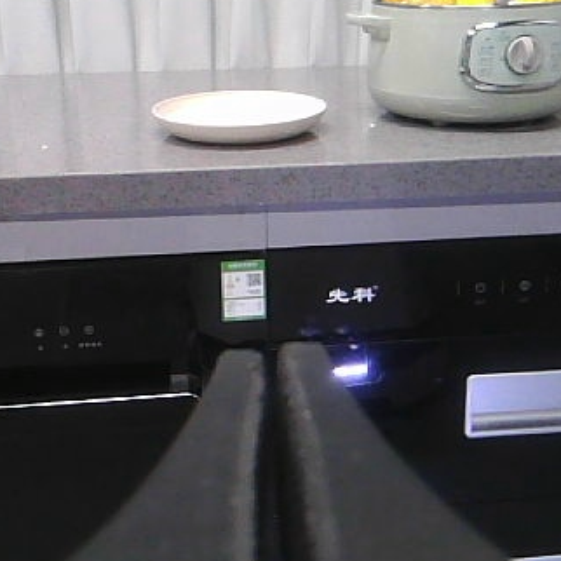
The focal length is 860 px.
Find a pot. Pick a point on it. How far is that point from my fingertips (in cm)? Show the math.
Where the fingertips would meet: at (268, 402), depth ≈ 12.0 cm
Pot: at (502, 60), depth ≈ 89.1 cm
Forward = object depth − fingertip depth = 89.1 − 12.0 = 77.1 cm
Right of the fingertips ≈ 24.3 cm
Down from the fingertips ≈ -16.1 cm
Distance = √(forward² + right² + down²) = √(77.1² + 24.3² + (-16.1)²) = 82.4 cm
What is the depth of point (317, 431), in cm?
9.1
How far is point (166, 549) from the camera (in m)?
0.07
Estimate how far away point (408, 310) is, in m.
0.88
